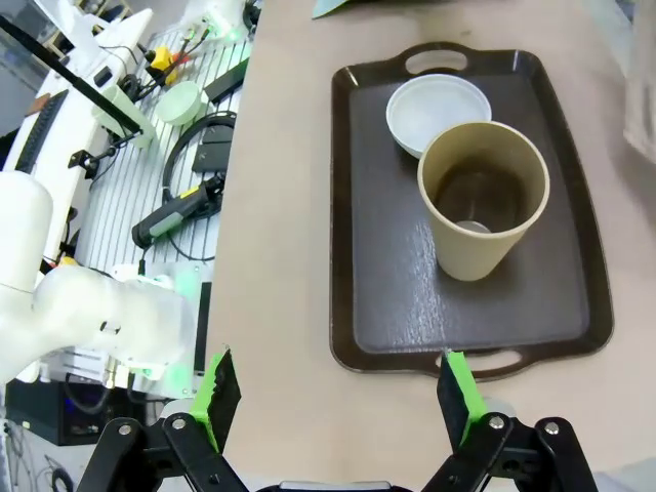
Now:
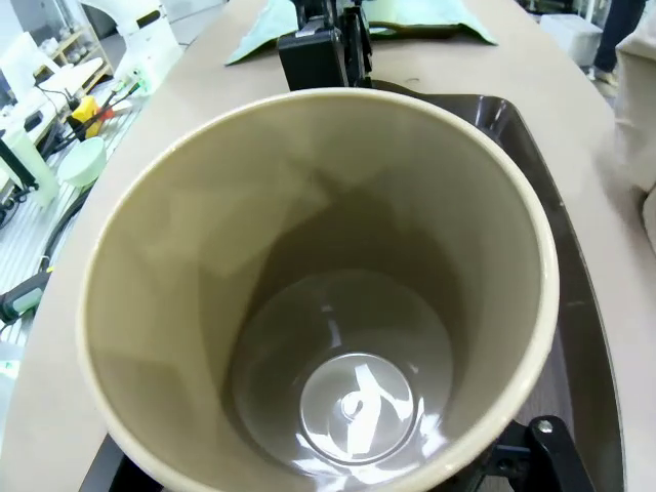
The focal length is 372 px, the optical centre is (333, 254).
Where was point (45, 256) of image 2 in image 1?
[165, 187]
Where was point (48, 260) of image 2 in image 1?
[169, 190]
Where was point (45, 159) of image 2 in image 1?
[135, 107]
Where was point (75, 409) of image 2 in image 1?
[281, 276]
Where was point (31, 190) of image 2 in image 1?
[136, 135]
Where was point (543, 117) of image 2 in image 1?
[559, 62]
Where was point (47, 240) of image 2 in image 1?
[163, 173]
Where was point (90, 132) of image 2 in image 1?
[171, 78]
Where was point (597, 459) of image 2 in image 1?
[592, 267]
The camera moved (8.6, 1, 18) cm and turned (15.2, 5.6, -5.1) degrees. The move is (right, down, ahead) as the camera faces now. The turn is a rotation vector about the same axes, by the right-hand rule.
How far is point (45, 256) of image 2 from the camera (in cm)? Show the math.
In image 1: (165, 187)
Lens distortion: too large to triangulate
Estimated depth ≈ 50.4 cm
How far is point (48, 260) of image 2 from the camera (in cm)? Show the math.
In image 1: (169, 190)
Lens distortion: too large to triangulate
Estimated depth ≈ 50.3 cm
